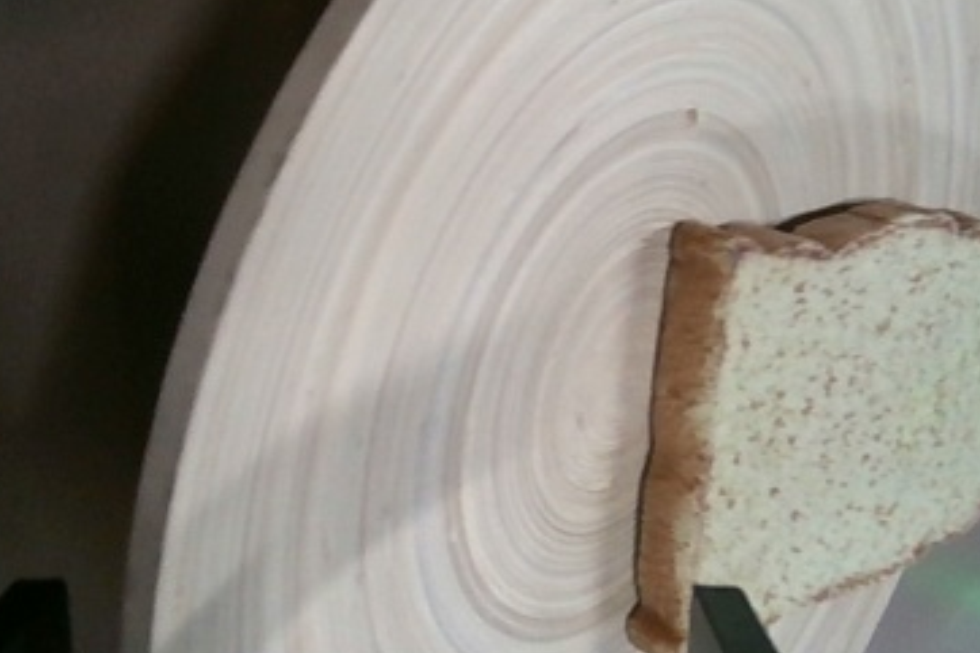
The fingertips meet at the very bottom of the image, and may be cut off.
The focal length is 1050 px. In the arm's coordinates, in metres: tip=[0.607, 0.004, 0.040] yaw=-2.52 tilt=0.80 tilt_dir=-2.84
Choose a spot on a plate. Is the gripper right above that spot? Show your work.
Plate: pixel (653, 79)
Where the gripper would land: (301, 592)
Offset right in the image ≈ 0.103 m
Offset up in the image ≈ 0.074 m
Image right, in the arm's axes = (cos(yaw), sin(yaw)) = (cos(-2.52), sin(-2.52)) = (-0.813, -0.582)
Image up, in the arm's axes = (-sin(yaw), cos(yaw)) = (0.582, -0.813)
Move = offset right * image right + offset up * image up = 0.103 * (-0.813, -0.582) + 0.074 * (0.582, -0.813) = (-0.041, -0.120) m
Goal = tip + move = (0.607, 0.004) + (-0.041, -0.120) = (0.566, -0.116) m
Length of the move = sqrt((-0.041)^2 + (-0.120)^2) = 0.127 m
Lined up (within 0.02 m)? 0.127 >= 0.02, so no
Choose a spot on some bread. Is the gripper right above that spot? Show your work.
Bread: pixel (845, 386)
Where the gripper would land: (301, 592)
Offset right in the image ≈ 0.169 m
Offset up in the image ≈ -0.014 m (as if seen from straight overhead; perspective puts the point's pixel above the landing spot)
Image right, in the arm's axes = (cos(yaw), sin(yaw)) = (cos(-2.52), sin(-2.52)) = (-0.813, -0.582)
Image up, in the arm's axes = (-sin(yaw), cos(yaw)) = (0.582, -0.813)
Move = offset right * image right + offset up * image up = 0.169 * (-0.813, -0.582) + (-0.014) * (0.582, -0.813) = (-0.146, -0.087) m
Goal = tip + move = (0.607, 0.004) + (-0.146, -0.087) = (0.461, -0.083) m
Length of the move = sqrt((-0.146)^2 + (-0.087)^2) = 0.170 m
Lined up (within 0.02 m)? 0.170 >= 0.02, so no
